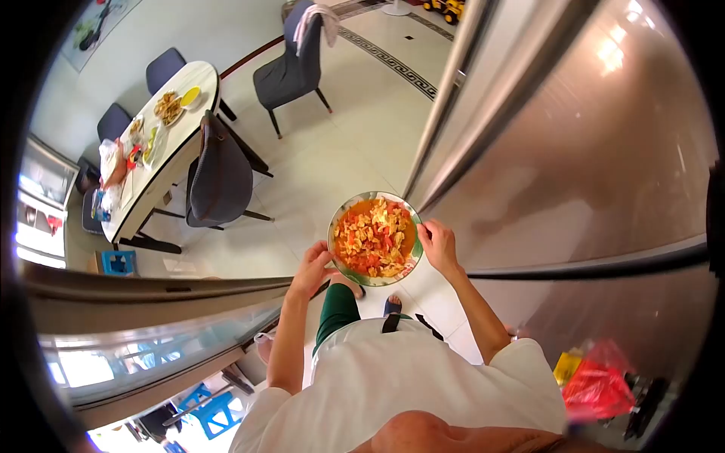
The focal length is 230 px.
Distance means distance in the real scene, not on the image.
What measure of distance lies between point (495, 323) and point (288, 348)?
0.41 meters

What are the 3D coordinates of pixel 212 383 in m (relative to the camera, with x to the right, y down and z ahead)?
(-1.085, 1.117, 0.989)

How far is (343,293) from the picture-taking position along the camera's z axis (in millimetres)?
805

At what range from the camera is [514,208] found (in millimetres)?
1251

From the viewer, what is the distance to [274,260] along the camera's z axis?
1.70 meters

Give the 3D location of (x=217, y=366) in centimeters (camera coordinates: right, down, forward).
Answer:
(-111.1, 105.6, 113.7)

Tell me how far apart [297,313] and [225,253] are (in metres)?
1.56

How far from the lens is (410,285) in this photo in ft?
5.02

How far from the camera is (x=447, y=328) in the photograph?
1.42 meters

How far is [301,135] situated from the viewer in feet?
5.59

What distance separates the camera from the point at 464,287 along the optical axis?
1.415 feet

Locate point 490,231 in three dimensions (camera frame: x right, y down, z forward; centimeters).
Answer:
(87.7, 9.0, 156.1)

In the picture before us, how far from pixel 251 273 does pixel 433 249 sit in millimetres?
1714

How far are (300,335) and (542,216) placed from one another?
4.667 feet

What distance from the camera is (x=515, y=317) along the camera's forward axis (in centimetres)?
144.1

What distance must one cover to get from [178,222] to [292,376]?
1899mm

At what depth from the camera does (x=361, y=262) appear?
0.49 meters

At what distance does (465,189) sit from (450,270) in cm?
140.4
